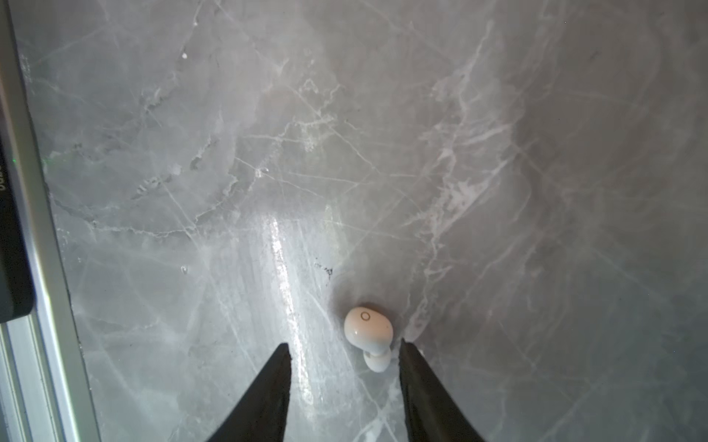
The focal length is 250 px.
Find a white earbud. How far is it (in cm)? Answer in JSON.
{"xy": [367, 326], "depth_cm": 10.5}
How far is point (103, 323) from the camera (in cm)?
14.7
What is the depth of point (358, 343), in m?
0.105
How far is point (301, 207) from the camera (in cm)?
12.1
